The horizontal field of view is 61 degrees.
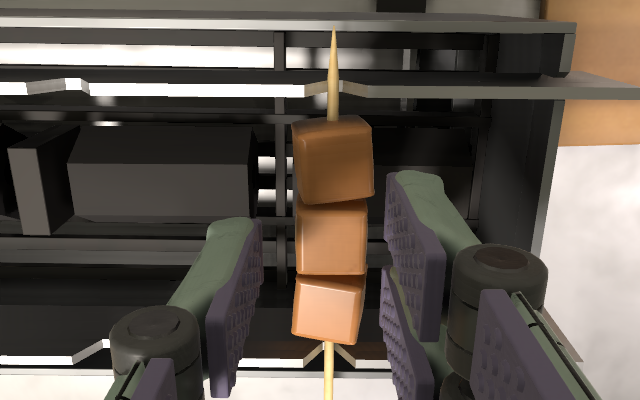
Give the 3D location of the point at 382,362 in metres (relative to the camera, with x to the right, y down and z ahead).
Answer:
(0.019, 0.049, 0.166)

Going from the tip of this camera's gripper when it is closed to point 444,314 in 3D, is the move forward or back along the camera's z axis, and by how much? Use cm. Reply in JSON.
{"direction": "back", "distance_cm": 2.4}

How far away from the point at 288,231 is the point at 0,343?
0.133 meters

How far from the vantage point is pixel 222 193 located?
0.192 meters

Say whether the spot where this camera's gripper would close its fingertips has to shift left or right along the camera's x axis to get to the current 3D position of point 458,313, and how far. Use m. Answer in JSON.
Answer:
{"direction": "right", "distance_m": 0.022}

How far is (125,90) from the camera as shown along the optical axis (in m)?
0.138

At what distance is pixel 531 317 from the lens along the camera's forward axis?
0.248 ft

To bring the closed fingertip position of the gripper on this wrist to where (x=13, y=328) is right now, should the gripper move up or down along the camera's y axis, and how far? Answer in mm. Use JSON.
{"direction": "down", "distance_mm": 22}

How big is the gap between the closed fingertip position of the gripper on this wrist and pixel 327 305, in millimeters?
30

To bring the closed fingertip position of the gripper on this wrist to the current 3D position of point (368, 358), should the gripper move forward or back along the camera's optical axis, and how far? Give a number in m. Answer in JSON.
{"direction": "forward", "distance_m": 0.037}

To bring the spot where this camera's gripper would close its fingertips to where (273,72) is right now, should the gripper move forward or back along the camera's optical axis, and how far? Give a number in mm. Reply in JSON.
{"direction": "forward", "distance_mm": 32}

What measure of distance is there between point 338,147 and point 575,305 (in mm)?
272

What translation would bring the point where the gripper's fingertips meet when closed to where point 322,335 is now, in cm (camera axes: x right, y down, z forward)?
(0.0, 2.0, 3.2)

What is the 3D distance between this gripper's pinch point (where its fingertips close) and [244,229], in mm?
23

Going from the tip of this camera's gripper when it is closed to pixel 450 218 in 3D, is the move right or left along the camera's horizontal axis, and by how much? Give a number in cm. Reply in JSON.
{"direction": "right", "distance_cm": 2.5}

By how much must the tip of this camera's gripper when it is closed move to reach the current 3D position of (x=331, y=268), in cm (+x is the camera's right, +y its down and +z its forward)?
(0.3, -0.1, 2.4)

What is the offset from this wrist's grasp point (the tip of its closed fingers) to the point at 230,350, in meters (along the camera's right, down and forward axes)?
(-0.017, 0.009, -0.026)

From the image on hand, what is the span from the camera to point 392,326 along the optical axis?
5.00 inches

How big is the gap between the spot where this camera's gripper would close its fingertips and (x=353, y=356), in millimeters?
48

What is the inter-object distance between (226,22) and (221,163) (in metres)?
0.055
